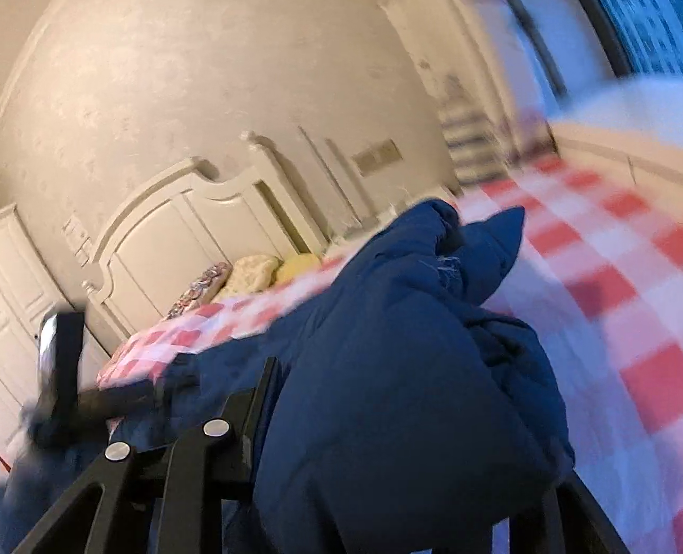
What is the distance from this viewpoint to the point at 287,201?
4.210ft

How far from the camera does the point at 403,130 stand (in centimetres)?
115.9

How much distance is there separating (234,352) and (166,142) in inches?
52.24

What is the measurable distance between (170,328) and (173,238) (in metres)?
0.91

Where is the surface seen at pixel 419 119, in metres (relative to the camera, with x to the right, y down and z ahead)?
(0.307, -0.603, 1.128)

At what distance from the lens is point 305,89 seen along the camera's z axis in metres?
1.12

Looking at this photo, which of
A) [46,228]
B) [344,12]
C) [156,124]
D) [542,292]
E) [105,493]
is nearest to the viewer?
[105,493]

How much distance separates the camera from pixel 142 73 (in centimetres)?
109.8

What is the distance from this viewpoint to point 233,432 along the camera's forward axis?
75 mm

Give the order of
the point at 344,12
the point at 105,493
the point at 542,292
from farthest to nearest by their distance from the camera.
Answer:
the point at 344,12
the point at 542,292
the point at 105,493

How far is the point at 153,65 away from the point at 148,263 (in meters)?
1.03

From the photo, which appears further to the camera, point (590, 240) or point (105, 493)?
point (590, 240)

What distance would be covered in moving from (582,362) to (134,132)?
5.768 ft

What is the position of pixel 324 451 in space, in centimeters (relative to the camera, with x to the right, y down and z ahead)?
(-0.3, 3.8, 6.4)

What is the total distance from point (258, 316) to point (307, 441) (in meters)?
0.54

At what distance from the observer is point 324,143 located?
121.8 cm

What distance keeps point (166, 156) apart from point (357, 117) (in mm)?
889

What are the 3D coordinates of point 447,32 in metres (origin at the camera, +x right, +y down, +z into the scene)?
(0.307, -0.678, 0.685)

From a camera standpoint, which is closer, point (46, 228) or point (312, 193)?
point (312, 193)

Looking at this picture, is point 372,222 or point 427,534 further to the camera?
point 372,222

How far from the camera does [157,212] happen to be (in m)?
1.38

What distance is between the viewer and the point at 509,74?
0.43m

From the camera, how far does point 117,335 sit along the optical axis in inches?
74.58
